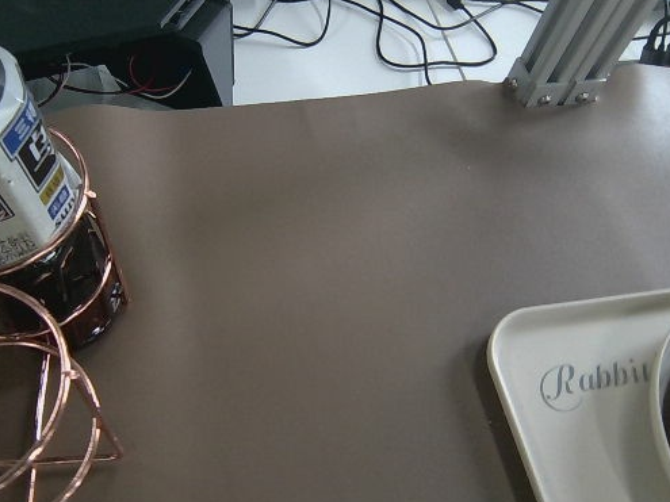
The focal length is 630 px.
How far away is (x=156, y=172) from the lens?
0.418m

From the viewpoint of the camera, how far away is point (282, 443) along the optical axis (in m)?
0.337

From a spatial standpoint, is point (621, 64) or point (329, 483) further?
point (621, 64)

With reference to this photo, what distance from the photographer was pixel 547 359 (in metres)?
0.385

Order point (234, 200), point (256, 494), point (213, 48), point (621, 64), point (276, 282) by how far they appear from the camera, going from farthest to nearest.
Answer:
point (621, 64) → point (213, 48) → point (234, 200) → point (276, 282) → point (256, 494)

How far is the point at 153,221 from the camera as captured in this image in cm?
39.8

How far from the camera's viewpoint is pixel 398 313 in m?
0.389

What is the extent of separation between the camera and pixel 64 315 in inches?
11.80

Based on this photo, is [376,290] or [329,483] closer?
[329,483]

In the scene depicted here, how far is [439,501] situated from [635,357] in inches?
6.24

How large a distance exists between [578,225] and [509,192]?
51 mm

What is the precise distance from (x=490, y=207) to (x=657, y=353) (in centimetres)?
13.8

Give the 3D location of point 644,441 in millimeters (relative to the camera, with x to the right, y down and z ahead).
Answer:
(177, 110, 369)

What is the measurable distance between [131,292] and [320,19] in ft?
1.447

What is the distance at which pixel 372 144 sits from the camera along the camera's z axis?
45.8 centimetres

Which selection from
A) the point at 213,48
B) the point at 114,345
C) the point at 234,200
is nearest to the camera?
the point at 114,345

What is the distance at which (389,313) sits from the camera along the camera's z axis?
38.8 cm

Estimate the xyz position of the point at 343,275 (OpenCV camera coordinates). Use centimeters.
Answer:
(0.5, 1.5, 39.8)

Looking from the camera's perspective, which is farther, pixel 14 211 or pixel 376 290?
pixel 376 290

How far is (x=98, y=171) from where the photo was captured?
412mm

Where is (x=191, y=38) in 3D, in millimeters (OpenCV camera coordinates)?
(-103, -152, 448)

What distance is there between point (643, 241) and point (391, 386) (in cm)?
21.6

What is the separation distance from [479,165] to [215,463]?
0.276 meters
